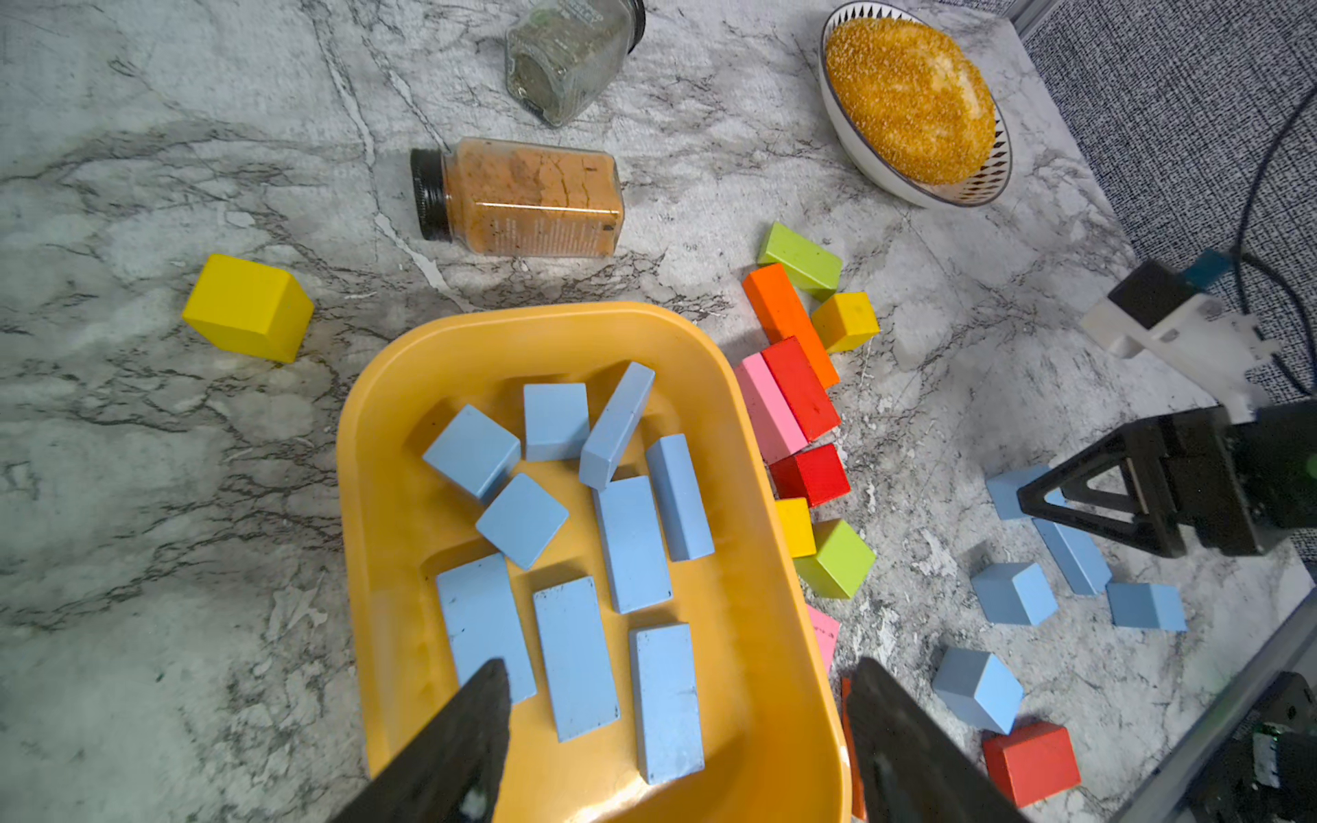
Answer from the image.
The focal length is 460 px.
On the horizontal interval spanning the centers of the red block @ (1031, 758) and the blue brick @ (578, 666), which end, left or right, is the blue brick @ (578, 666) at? Left.
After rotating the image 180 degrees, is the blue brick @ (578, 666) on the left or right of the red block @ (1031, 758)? Right.
